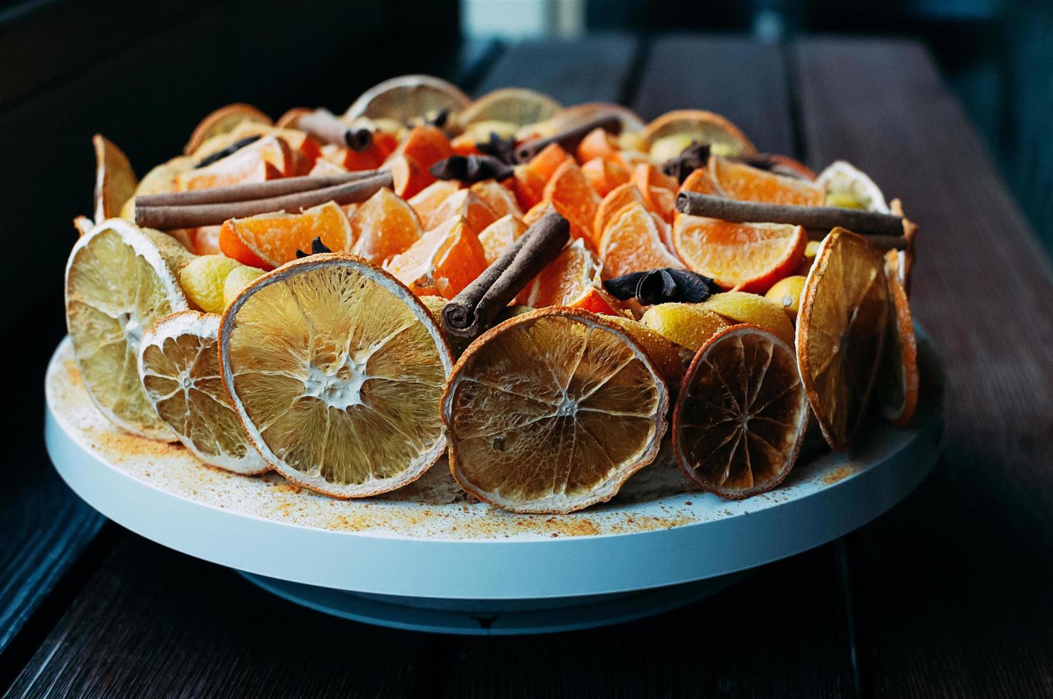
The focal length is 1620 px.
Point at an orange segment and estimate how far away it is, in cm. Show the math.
Location: (285, 235)
Edge pixels: (219, 245), (349, 225)
Size in the image = sqrt((349 - 219)^2 + (245 - 225)^2) = 132 px
Real size: about 4.5 cm
Distance = focal length * real size / size in the image = 1620 * 4.5 / 132 = 55.2 cm
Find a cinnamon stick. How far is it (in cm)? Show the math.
Location: (257, 205)
Edge pixels: (137, 222), (389, 186)
Size in the image = sqrt((389 - 137)^2 + (222 - 186)^2) = 255 px
Real size: about 8.9 cm
Distance = focal length * real size / size in the image = 1620 * 8.9 / 255 = 56.5 cm
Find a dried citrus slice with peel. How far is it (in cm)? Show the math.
Location: (337, 376)
Edge pixels: (270, 272), (407, 481)
Size in the image = sqrt((407 - 270)^2 + (481 - 272)^2) = 250 px
Real size: about 7.6 cm
Distance = focal length * real size / size in the image = 1620 * 7.6 / 250 = 49.2 cm
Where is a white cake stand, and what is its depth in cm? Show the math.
Location: (475, 541)
Edge pixels: (64, 478), (886, 510)
Size in the image = sqrt((886 - 64)^2 + (510 - 478)^2) = 823 px
Real size: about 24.9 cm
Distance = focal length * real size / size in the image = 1620 * 24.9 / 823 = 49.0 cm
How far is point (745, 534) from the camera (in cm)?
49.0
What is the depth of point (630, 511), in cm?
49.5
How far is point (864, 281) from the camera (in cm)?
53.4
